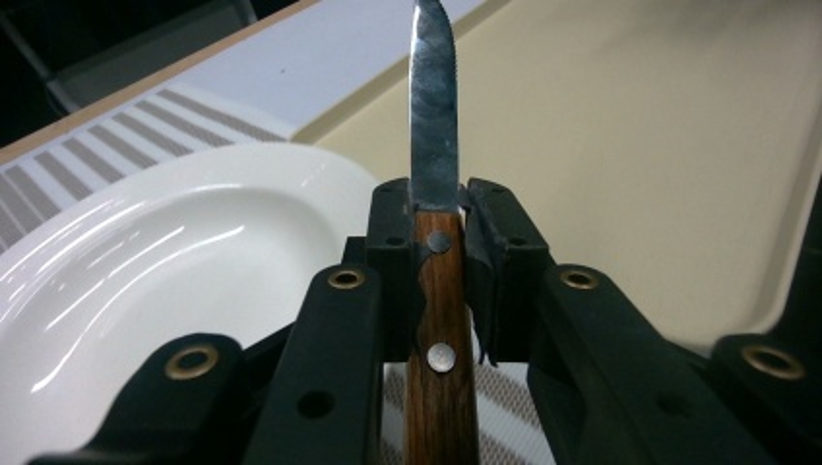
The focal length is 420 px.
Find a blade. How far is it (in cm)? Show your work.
Position in the image: (435, 150)
Endpoints: (409, 106), (456, 105)
Size in pixels = √((456 − 409)² + (106 − 105)²) = 47 px
Actual size ≈ 1.2 cm
Depth = focal length × actual size ÷ size in pixels = 420 × 1.2 ÷ 47 = 10.7 cm
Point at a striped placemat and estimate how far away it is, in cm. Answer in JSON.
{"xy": [181, 121], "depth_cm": 35.6}
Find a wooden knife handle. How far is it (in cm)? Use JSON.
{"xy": [441, 396], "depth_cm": 8.3}
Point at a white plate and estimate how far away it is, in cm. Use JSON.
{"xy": [189, 250], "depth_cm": 22.5}
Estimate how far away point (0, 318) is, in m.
0.18
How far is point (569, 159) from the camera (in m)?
0.24
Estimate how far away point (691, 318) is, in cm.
16.3
